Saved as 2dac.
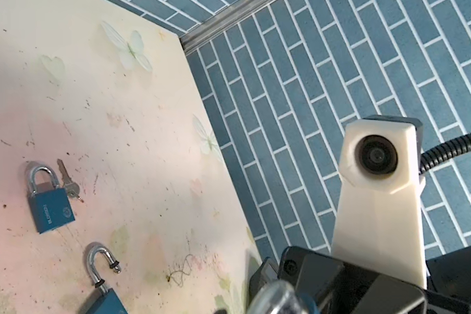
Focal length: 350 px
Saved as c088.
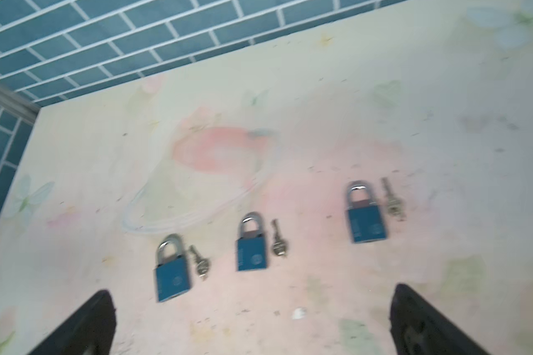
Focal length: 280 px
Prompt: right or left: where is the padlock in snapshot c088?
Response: left

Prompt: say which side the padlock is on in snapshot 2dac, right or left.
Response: left

